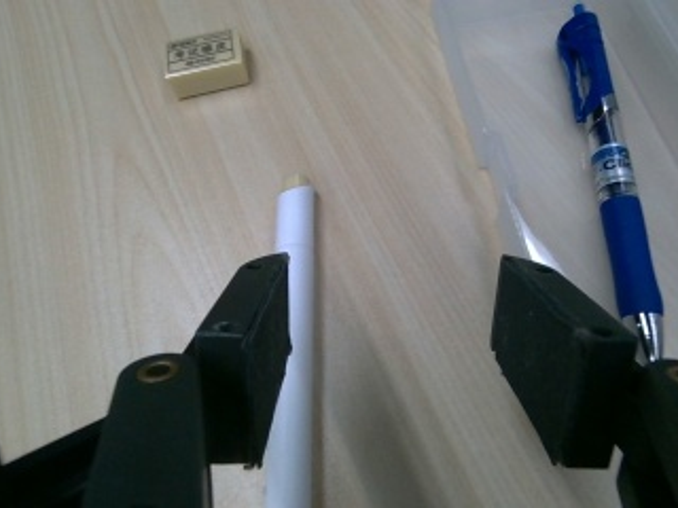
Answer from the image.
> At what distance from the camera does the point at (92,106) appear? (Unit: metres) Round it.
0.20 metres
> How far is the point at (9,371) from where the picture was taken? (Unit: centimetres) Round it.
15 centimetres
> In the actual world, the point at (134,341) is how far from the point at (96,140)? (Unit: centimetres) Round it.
9 centimetres
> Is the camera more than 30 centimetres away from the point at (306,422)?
Nope
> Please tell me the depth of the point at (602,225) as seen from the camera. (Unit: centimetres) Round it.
15 centimetres
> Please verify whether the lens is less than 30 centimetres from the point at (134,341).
Yep
